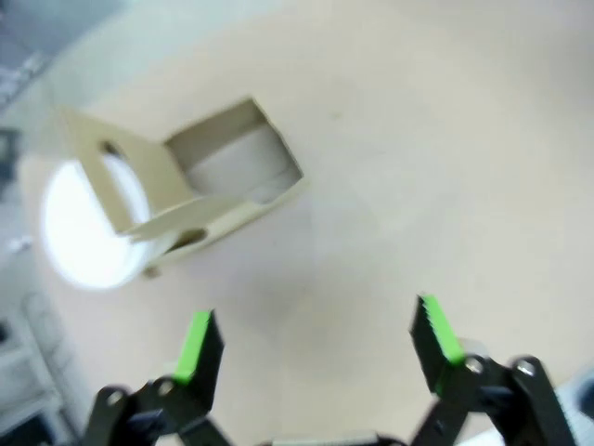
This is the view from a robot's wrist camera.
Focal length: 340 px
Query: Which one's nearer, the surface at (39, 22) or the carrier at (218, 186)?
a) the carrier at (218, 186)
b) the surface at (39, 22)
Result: a
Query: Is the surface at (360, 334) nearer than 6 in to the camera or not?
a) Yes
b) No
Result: b
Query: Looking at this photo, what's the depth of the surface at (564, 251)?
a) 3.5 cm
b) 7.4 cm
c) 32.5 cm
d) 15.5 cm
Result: c
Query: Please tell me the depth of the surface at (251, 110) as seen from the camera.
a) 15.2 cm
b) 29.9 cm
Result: b
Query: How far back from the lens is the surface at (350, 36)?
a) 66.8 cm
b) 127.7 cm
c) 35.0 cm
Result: c
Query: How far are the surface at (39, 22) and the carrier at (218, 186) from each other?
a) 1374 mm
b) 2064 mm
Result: b
